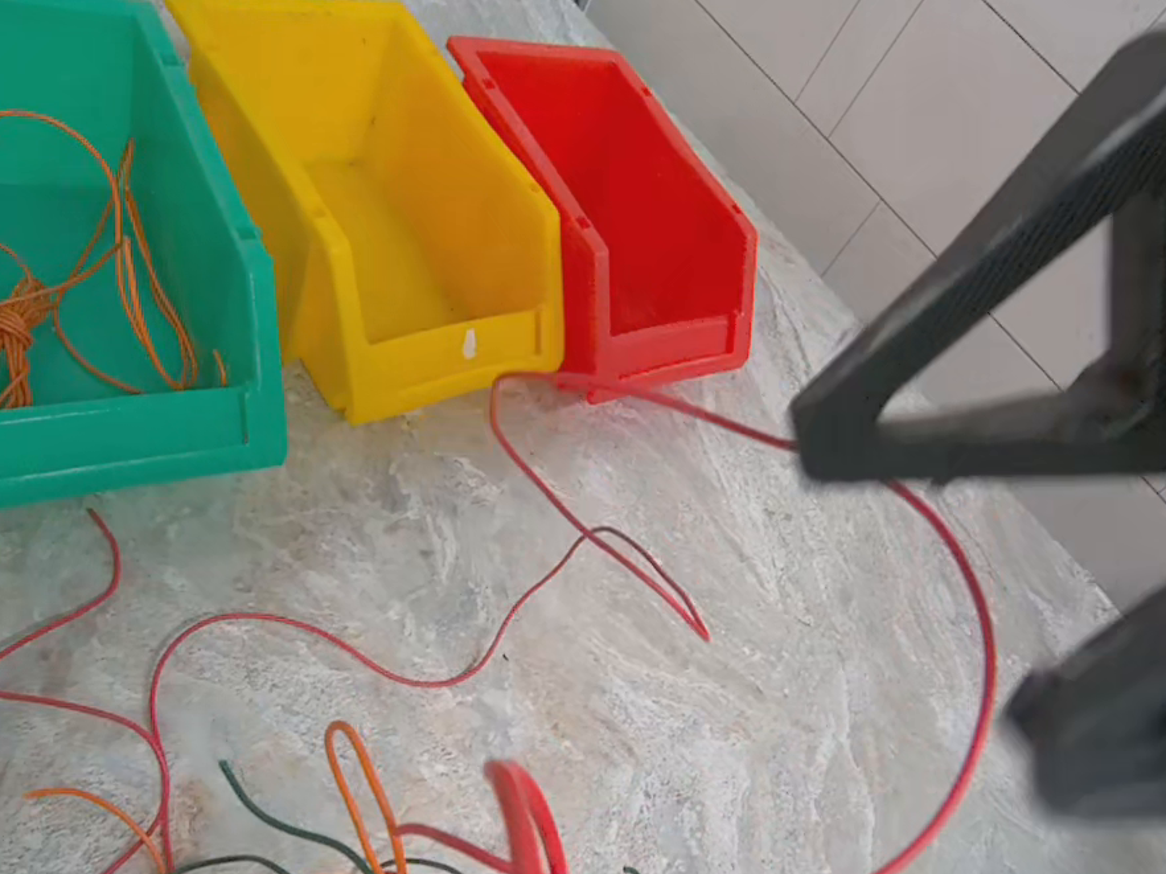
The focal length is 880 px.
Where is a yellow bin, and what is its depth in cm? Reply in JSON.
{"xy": [393, 201], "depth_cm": 46.8}
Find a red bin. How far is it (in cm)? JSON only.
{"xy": [657, 228], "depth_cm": 50.1}
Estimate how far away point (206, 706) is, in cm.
30.4
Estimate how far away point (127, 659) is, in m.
0.300
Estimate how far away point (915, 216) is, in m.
0.626
